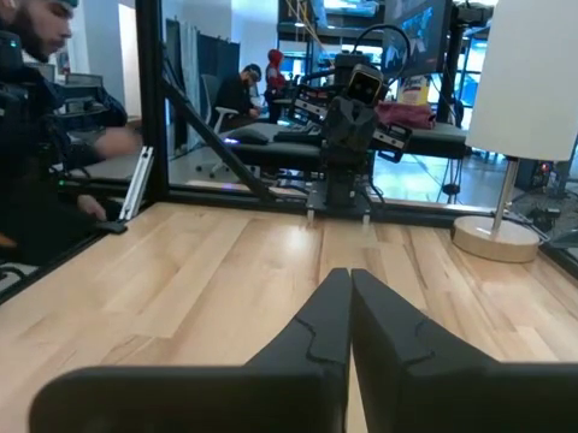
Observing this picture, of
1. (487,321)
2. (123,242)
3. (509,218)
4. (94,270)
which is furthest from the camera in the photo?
(509,218)

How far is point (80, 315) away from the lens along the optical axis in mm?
419

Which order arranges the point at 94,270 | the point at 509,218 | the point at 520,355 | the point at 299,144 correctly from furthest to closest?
the point at 299,144, the point at 509,218, the point at 94,270, the point at 520,355

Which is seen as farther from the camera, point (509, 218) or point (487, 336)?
point (509, 218)

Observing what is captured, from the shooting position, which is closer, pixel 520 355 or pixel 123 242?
pixel 520 355

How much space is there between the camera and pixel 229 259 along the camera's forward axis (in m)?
0.564

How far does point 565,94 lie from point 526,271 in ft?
0.857

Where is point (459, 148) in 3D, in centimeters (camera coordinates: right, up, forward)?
(45.7, 18.2, 102.0)

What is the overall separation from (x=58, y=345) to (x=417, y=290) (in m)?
0.402

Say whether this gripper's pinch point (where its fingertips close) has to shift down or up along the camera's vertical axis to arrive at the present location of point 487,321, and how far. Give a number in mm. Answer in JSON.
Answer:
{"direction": "down", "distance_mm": 105}

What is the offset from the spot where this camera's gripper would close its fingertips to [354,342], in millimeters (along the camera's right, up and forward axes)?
(-2, -11, -15)

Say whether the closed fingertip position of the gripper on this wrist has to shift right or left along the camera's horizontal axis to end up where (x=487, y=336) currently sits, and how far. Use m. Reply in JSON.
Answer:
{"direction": "right", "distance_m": 0.200}

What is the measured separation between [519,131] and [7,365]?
661mm

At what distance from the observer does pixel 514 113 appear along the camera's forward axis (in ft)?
1.808

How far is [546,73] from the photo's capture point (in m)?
0.519

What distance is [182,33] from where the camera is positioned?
4.338 metres

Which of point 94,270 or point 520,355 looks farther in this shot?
point 94,270

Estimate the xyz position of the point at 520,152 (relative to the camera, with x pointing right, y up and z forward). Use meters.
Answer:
(0.343, 0.095, 0.554)

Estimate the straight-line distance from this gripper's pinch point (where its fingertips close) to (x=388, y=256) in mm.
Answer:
513

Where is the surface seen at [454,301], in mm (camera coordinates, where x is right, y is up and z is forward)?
(209, -107, 480)

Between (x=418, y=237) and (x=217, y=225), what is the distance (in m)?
0.352

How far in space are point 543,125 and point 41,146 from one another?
87.3cm

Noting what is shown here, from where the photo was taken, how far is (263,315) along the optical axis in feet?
1.422

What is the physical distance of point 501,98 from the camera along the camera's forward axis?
22.08 inches

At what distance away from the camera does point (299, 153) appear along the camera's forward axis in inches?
41.48

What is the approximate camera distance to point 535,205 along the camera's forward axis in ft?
10.003

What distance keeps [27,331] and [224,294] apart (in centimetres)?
19.5
